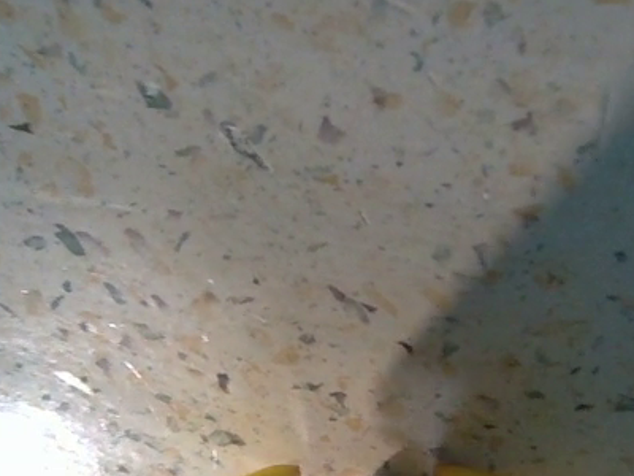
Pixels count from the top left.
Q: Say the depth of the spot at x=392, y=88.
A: 0.066 metres.
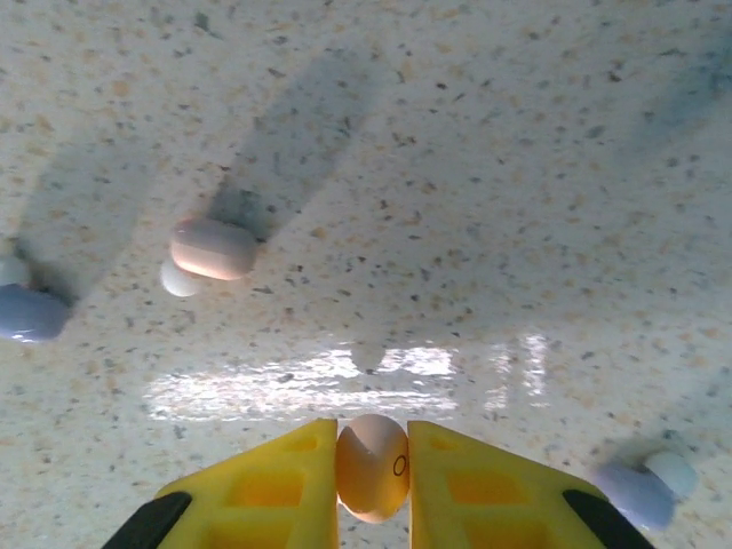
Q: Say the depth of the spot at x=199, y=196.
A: 0.119 metres.
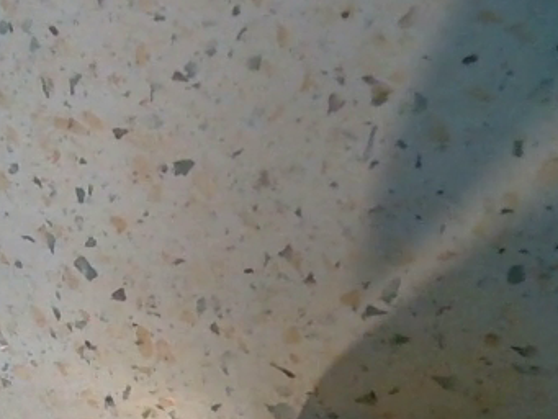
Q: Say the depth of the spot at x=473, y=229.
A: 0.075 metres.
